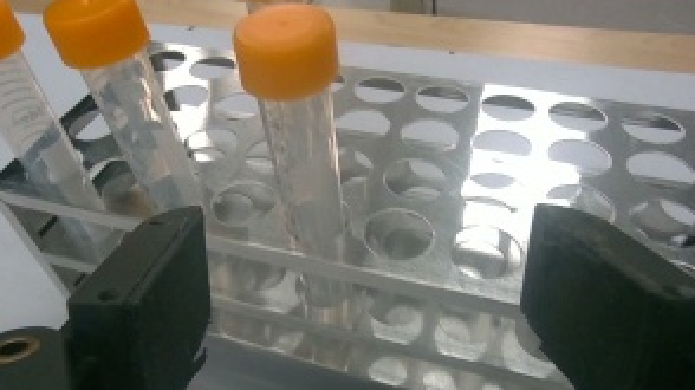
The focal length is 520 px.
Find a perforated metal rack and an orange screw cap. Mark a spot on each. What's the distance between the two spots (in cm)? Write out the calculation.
Perforated metal rack: pixel (464, 152), depth ~ 16.3 cm
Orange screw cap: pixel (95, 27), depth ~ 11.1 cm
Offset across the image ~ 9.5 cm
Depth offset = 16.3 - 11.1 = 5.2 cm
Straight-line distance = sqrt(offset across the image**2 + depth offset**2) = sqrt(9.5**2 + 5.2**2) = 10.8 cm
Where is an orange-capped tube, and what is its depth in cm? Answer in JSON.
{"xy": [284, 36], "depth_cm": 10.2}
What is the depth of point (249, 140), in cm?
17.3
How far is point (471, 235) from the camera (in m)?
0.14
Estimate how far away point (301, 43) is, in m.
0.10
